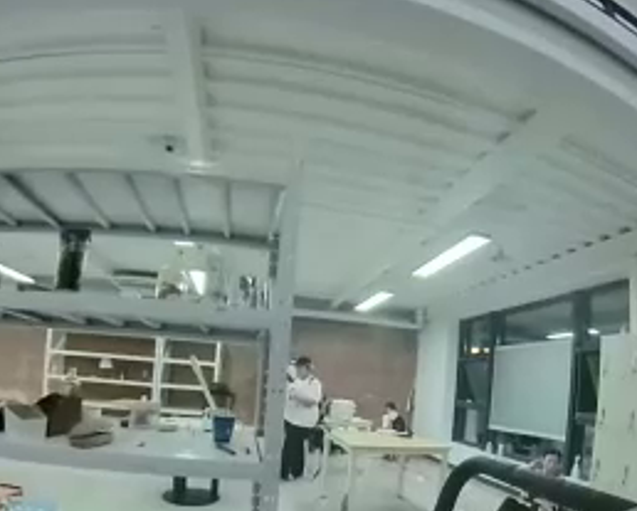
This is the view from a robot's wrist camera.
Q: What's the depth of pixel column 532, row 228 in this frame? No need to be exact.
A: 3.4 metres
Q: From the camera, how far is pixel column 282, row 378? No need to be exact.
A: 1.0 metres
Q: Depth estimate for pixel column 324, row 201, please. No need to be exact.
A: 3.4 metres
